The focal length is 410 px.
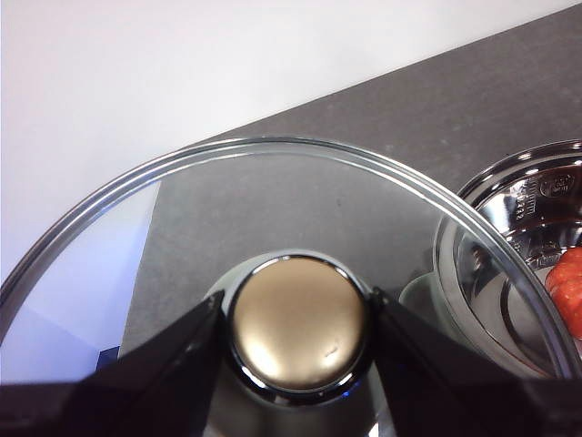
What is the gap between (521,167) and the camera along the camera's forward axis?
0.374 metres

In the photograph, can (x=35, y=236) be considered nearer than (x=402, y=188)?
No

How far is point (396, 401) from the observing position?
105mm

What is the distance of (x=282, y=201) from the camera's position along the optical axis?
67.3cm

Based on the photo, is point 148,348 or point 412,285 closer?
point 148,348

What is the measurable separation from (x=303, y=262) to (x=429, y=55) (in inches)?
29.92

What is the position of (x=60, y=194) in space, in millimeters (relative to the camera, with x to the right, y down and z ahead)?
(-526, -55, 921)

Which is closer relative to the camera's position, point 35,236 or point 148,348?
point 148,348

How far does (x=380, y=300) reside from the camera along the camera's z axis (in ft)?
0.387

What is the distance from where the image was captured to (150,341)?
95 mm

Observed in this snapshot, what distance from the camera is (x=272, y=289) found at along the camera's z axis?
114 mm

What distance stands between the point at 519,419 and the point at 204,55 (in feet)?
2.548

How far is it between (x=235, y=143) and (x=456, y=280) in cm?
23.5

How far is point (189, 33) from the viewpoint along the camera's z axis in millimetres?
708

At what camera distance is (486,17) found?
721 mm

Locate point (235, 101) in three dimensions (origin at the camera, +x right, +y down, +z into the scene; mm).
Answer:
(-121, -230, 807)

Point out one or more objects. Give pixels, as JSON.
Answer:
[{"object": "glass lid", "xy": [274, 195]}]

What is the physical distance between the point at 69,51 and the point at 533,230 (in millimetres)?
747
